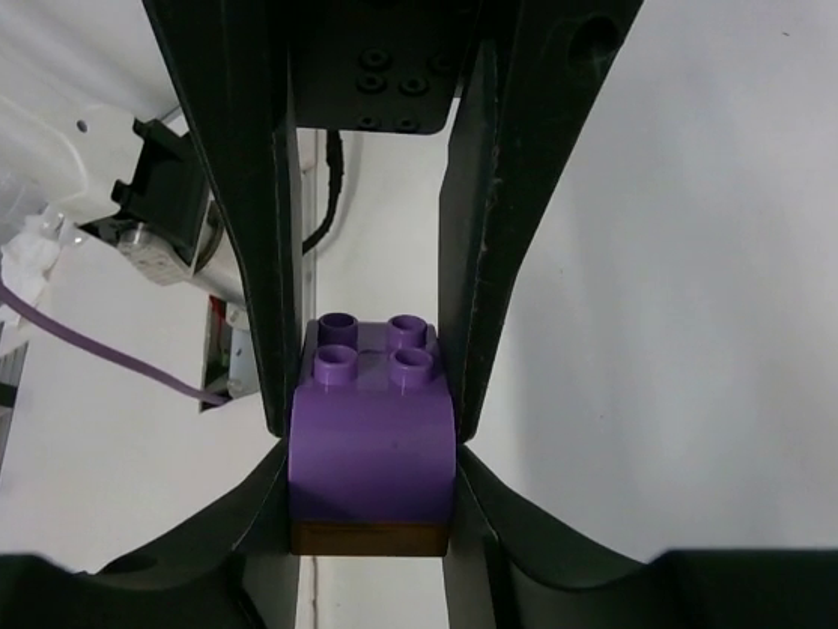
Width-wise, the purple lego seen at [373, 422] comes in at 3.2 cm.
